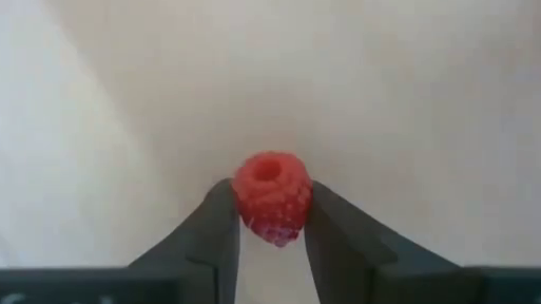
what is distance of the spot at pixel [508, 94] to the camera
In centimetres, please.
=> 11.5 centimetres
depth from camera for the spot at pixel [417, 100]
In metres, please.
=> 0.115 metres
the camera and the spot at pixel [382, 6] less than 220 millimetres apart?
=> Yes
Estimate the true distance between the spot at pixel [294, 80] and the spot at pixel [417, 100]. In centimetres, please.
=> 4.1 centimetres
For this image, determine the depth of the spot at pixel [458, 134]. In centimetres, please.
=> 11.6 centimetres
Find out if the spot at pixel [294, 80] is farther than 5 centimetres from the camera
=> Yes
